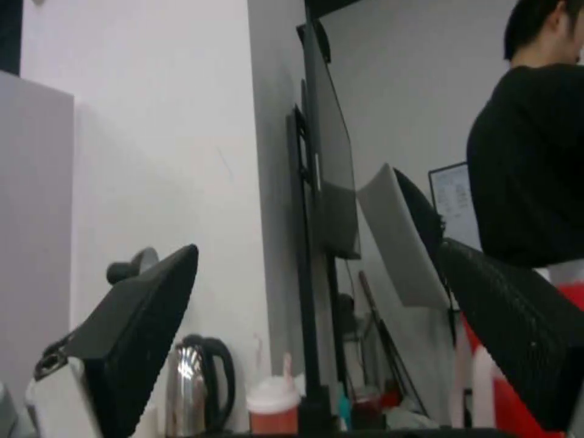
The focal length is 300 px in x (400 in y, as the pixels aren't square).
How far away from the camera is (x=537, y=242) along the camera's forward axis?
0.826 metres

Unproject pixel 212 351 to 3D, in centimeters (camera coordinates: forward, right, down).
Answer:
(88.3, -24.5, 28.7)

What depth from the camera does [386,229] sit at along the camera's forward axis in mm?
1892

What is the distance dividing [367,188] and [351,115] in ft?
5.215

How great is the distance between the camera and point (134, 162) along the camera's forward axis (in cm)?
114.2

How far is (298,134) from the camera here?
1.064 meters

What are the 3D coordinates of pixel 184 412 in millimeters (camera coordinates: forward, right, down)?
(814, -304, 393)

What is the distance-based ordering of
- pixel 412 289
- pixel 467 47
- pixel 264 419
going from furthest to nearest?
pixel 467 47, pixel 412 289, pixel 264 419

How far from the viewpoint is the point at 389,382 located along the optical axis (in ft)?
10.029

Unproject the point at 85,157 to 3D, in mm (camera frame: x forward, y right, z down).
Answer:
(1227, -877, -208)

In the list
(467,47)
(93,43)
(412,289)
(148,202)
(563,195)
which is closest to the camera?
(563,195)

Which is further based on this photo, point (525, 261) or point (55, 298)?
point (55, 298)

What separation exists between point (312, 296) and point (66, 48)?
4.579 ft

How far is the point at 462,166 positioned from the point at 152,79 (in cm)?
248.9

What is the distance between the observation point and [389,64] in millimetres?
3229

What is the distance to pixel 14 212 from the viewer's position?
1.042 m

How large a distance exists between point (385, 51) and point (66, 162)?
122.03 inches

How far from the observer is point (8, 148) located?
1044mm

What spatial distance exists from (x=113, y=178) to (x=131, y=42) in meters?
0.432

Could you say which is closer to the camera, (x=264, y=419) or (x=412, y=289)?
(x=264, y=419)

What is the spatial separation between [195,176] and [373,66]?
2.822m

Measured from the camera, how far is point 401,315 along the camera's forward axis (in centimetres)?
314.4

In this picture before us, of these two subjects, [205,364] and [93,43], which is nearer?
[205,364]
